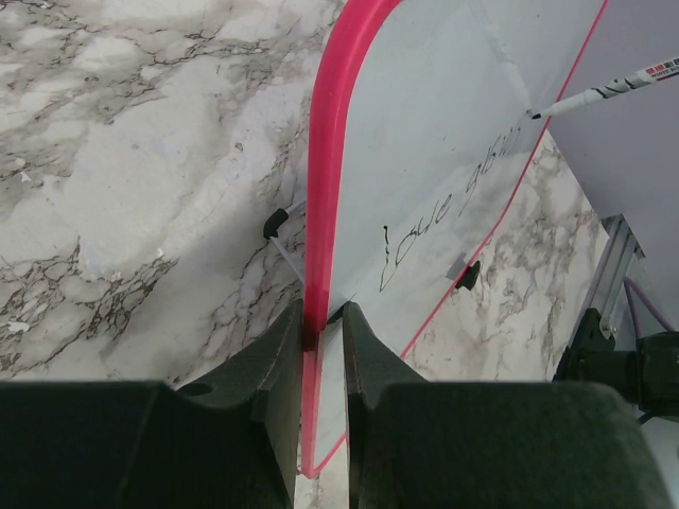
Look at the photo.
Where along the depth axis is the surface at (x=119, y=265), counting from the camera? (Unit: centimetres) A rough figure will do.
Around 26 cm
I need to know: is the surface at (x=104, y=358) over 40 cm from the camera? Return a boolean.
False
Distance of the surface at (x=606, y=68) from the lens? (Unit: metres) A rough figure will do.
Around 0.56 m
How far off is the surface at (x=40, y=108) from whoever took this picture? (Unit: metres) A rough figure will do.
Around 0.25 m
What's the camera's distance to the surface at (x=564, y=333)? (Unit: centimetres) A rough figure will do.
Around 53 cm
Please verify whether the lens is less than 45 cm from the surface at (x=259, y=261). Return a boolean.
True
